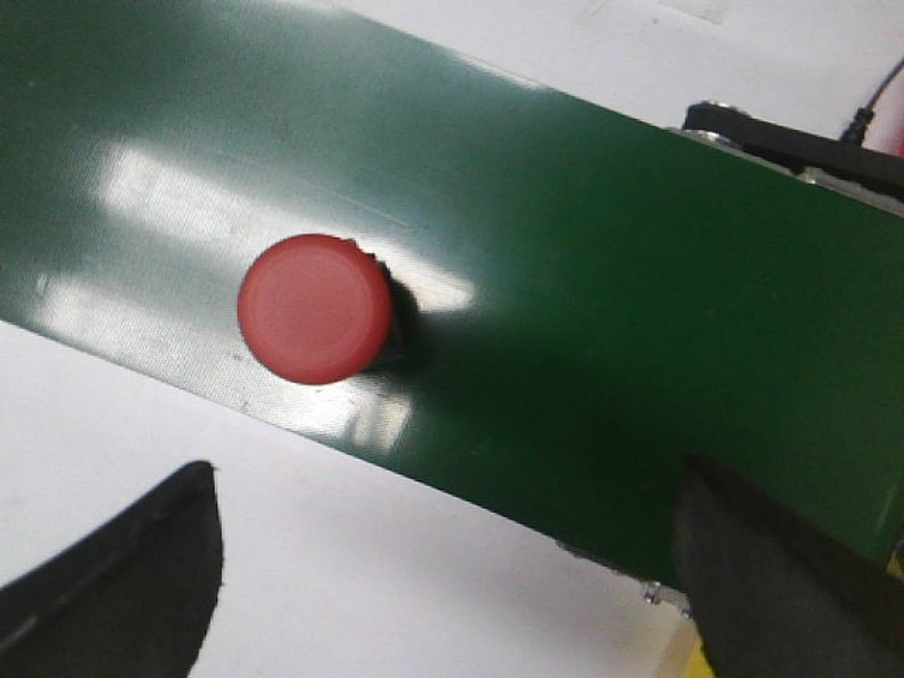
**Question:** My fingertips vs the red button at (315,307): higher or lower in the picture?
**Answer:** lower

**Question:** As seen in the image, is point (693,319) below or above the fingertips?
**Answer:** above

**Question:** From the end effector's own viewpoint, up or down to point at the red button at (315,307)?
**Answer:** up

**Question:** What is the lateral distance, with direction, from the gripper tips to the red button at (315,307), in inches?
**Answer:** left by 1 in

